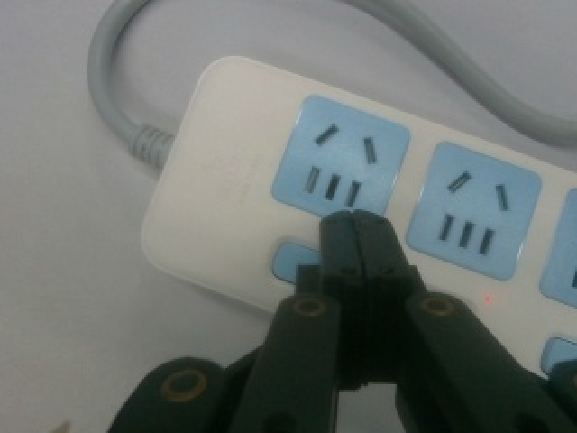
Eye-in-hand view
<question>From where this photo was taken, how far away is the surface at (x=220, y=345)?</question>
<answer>About 5.6 inches</answer>
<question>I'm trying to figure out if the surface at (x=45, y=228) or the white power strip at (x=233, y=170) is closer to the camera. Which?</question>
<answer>The white power strip at (x=233, y=170)</answer>
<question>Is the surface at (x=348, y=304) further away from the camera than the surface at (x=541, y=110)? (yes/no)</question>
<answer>No</answer>
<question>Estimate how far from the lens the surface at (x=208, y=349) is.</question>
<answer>About 5.6 inches</answer>
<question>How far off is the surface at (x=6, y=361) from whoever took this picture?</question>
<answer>About 5.8 inches</answer>
